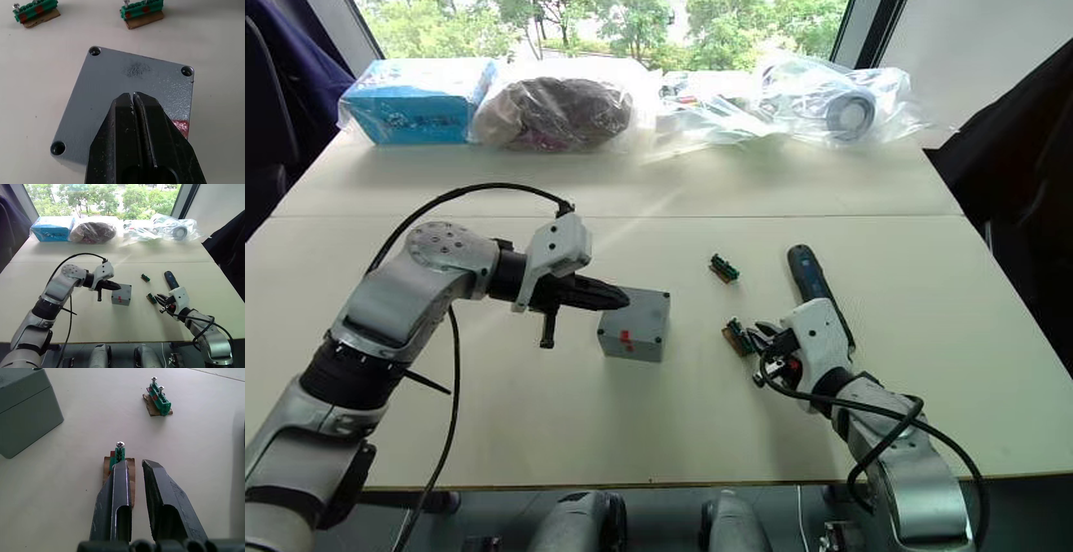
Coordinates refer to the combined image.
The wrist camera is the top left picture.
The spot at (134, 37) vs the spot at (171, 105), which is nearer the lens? the spot at (171, 105)
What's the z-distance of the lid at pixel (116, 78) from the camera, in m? 0.134 m
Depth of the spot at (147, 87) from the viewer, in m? 0.130 m
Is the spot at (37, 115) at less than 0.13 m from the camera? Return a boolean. false
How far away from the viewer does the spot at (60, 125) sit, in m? 0.119 m
